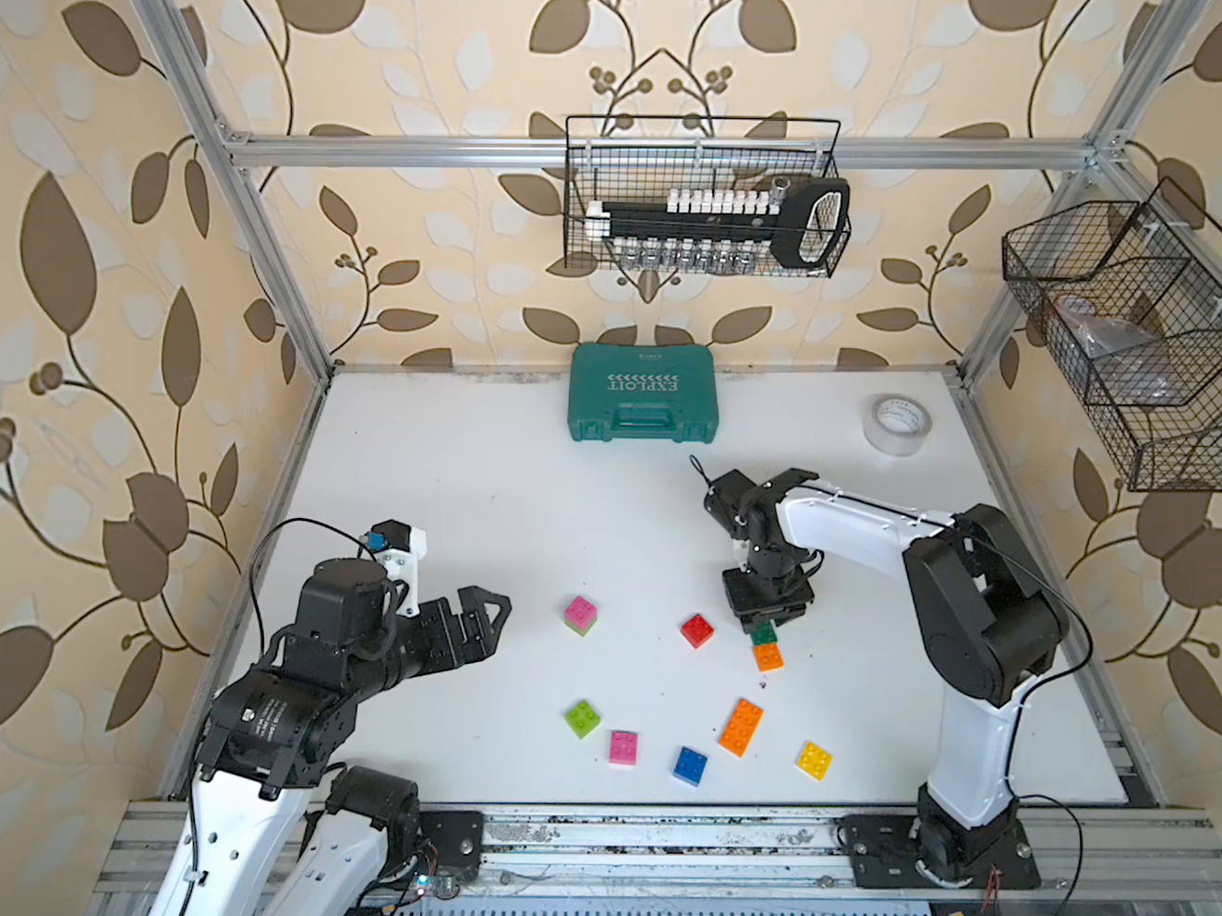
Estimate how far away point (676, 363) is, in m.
1.19
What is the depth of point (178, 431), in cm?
87.0
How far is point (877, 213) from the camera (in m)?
1.02
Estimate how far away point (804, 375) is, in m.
1.23
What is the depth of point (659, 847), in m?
0.77
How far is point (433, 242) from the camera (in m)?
1.06
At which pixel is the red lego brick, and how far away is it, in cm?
(696, 630), 90.4 cm
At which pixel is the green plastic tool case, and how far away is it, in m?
(617, 392), 1.141 m
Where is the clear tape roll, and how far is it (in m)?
(894, 424), 1.143 m
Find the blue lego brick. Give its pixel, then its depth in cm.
(690, 764), 80.2 cm
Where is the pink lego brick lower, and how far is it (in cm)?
(624, 745), 81.5 cm
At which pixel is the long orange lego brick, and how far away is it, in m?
(738, 731), 0.832 m
